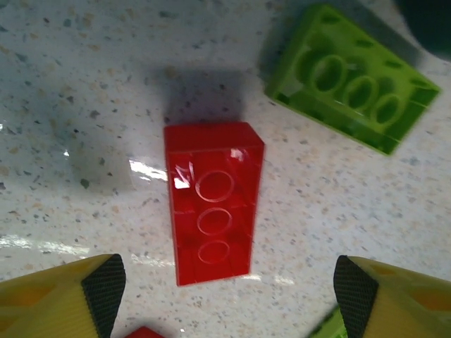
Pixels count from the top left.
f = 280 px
[request] Which way would a fan aimed from the green lego located at column 335, row 77 at the red lego located at column 213, row 158 push the air, left or right as seen by the camera?
A: right B: left
[reply] B
[request] When the green lego located at column 335, row 77 is pulled away from the red lego located at column 213, row 158, which side of the green lego located at column 335, row 77 goes first, left or right?
A: right B: left
[reply] A
